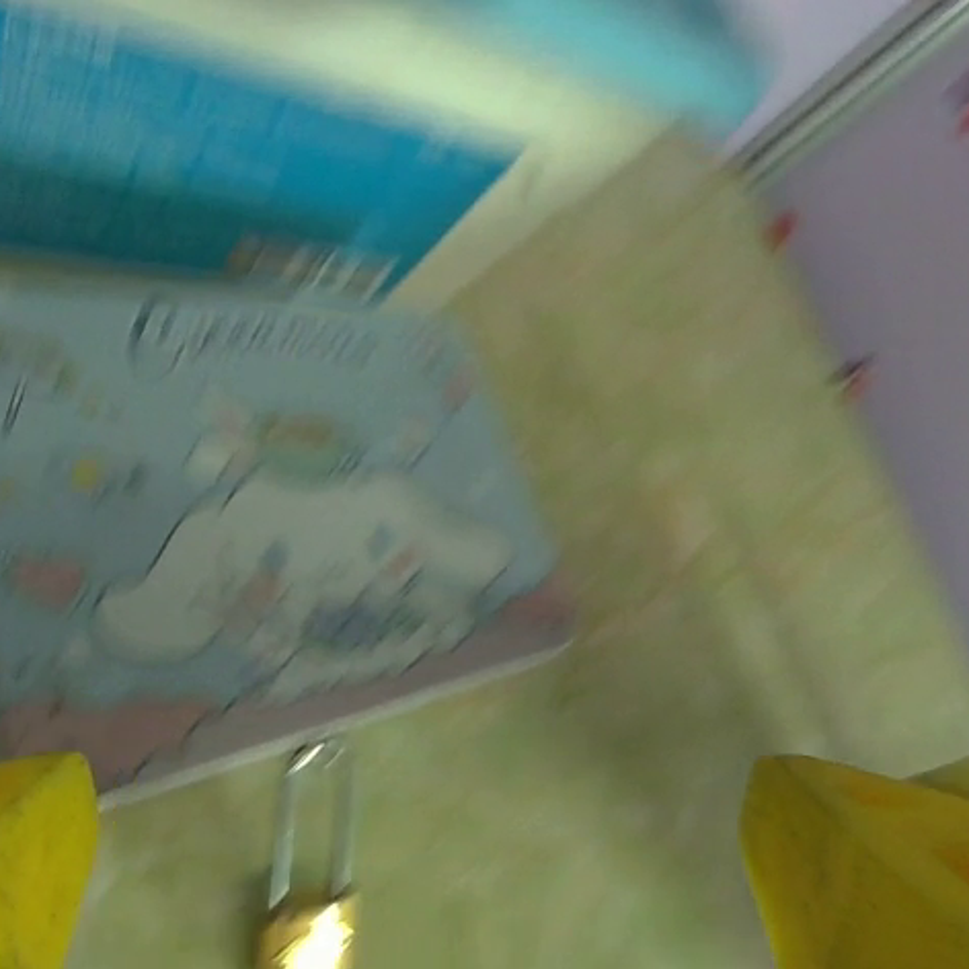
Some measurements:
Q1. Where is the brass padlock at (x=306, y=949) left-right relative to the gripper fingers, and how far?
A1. left by 0.031 m

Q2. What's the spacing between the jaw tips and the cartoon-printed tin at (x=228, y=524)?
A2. 0.126 m

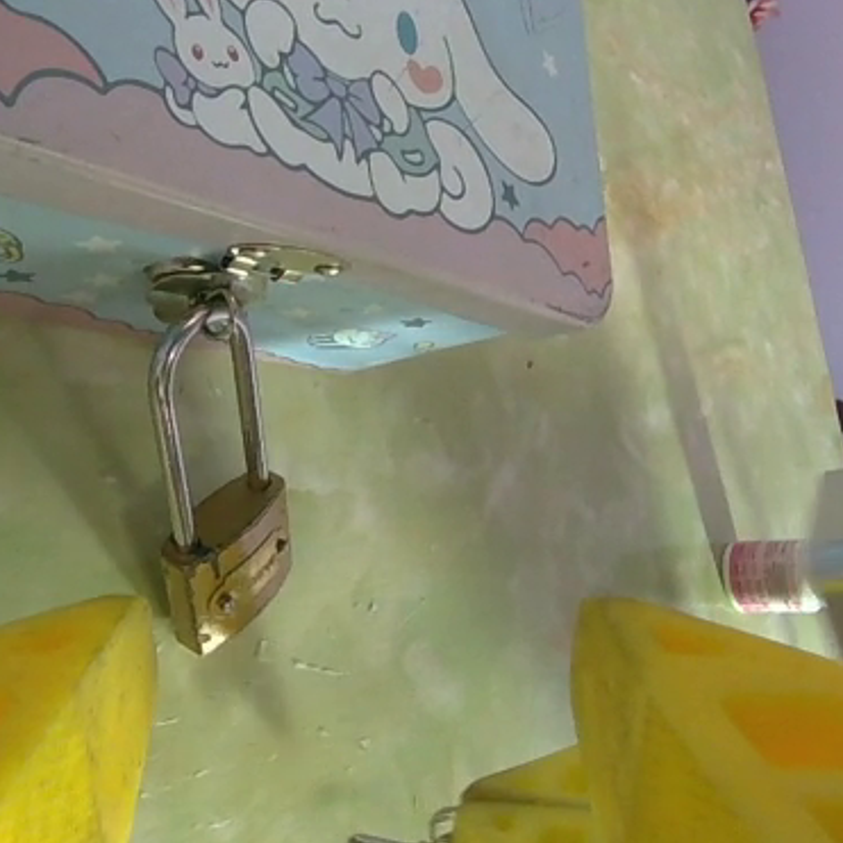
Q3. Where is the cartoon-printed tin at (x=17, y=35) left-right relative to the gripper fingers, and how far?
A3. left by 0.040 m

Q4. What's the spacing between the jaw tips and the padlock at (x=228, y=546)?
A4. 0.082 m

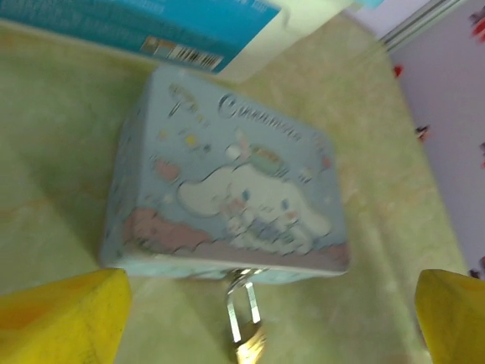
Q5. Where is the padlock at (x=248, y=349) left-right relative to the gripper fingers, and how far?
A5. left by 0.017 m

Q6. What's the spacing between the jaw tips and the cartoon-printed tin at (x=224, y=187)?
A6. 0.123 m

